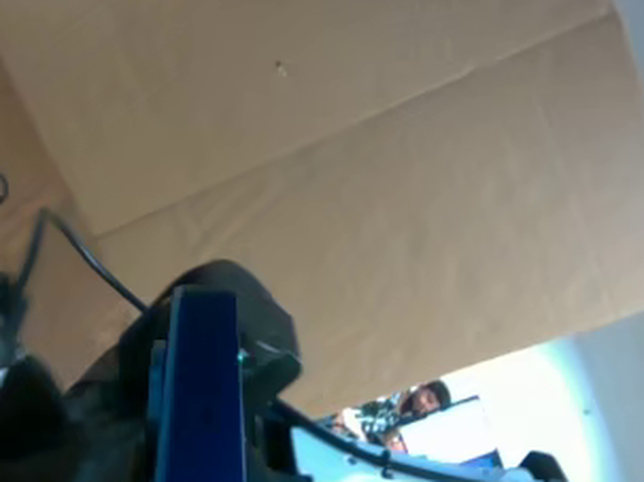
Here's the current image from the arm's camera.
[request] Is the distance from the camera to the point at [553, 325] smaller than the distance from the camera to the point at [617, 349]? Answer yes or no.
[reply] Yes
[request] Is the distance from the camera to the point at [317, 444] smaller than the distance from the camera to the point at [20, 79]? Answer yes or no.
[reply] Yes
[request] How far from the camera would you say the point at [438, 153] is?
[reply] 98.5 cm
